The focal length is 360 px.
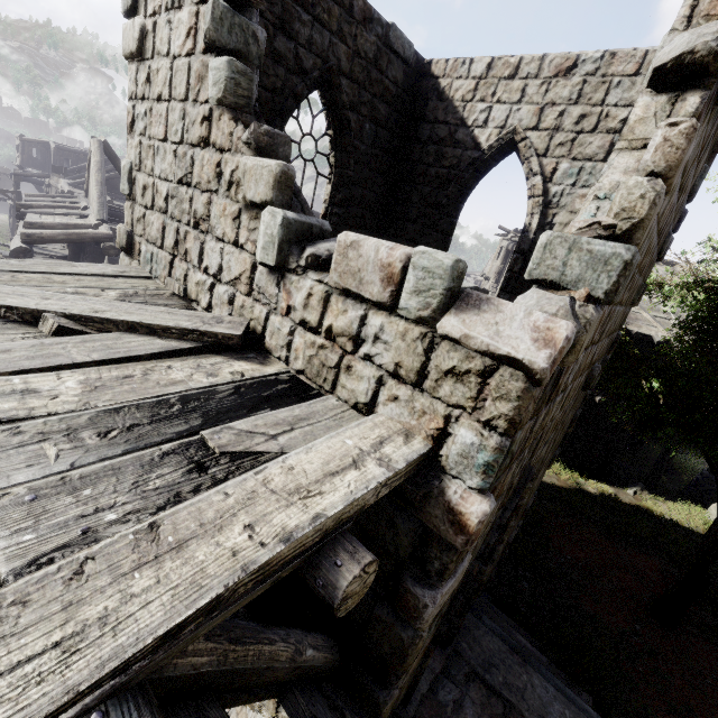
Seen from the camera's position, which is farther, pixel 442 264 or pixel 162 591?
pixel 442 264

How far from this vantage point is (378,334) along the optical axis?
258 cm

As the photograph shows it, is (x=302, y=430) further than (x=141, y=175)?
No

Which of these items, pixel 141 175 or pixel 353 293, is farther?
pixel 141 175

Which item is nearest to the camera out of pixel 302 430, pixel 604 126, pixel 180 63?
pixel 302 430

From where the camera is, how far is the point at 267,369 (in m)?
3.13

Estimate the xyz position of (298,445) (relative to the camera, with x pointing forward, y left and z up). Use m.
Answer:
(2.24, 0.37, -0.54)

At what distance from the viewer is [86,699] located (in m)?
0.98

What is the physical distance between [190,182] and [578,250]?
3.90 meters

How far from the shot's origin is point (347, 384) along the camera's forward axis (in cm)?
283

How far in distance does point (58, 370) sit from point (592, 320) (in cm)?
342

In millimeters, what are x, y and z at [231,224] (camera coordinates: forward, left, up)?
(3578, 1269, 1336)

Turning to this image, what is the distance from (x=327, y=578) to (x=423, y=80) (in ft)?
31.7

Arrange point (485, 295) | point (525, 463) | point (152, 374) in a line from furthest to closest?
point (525, 463), point (152, 374), point (485, 295)

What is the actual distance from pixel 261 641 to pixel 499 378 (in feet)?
6.19

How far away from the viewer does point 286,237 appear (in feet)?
9.96

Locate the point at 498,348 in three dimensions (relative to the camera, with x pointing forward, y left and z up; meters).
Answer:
(2.02, -0.78, 0.06)

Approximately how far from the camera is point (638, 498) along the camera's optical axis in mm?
14945

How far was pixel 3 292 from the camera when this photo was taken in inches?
119

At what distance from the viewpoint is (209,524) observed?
151 centimetres

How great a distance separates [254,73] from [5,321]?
3.06m

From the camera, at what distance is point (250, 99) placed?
3479 mm

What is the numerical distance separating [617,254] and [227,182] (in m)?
3.37
